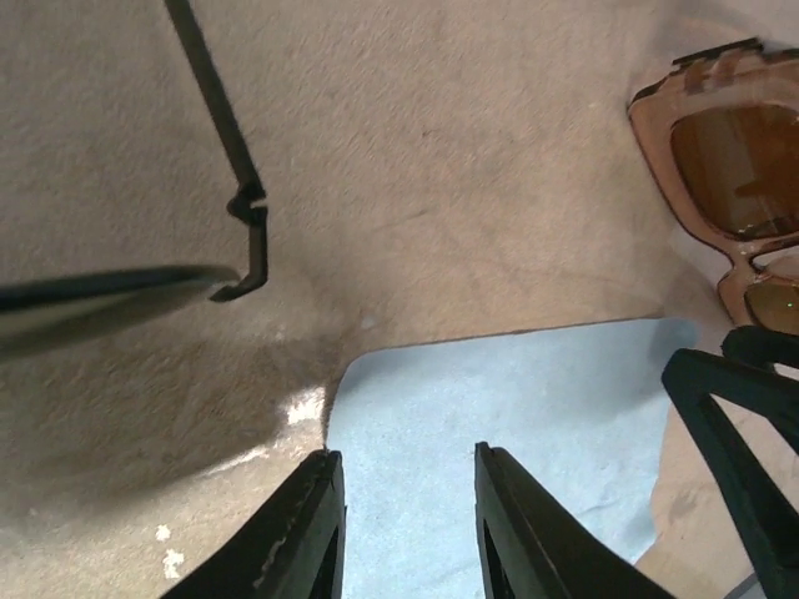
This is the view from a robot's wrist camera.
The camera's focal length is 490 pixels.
fingertip-to-light blue cloth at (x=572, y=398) distance:
8.2 cm.
